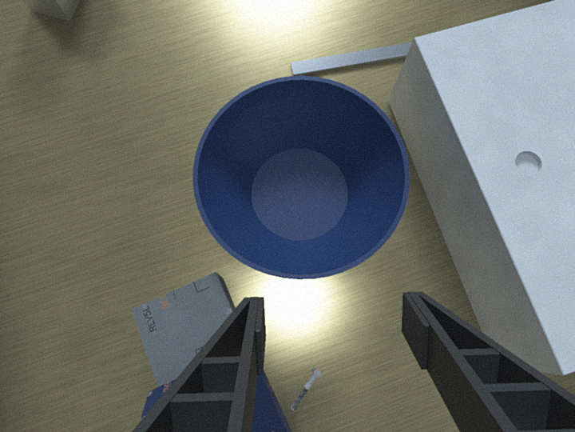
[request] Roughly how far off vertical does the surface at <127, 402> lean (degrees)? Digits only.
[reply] 90
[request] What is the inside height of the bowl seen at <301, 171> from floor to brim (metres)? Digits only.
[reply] 0.045
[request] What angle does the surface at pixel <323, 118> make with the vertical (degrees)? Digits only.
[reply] 36
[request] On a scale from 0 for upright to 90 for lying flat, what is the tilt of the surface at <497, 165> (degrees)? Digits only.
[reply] 90
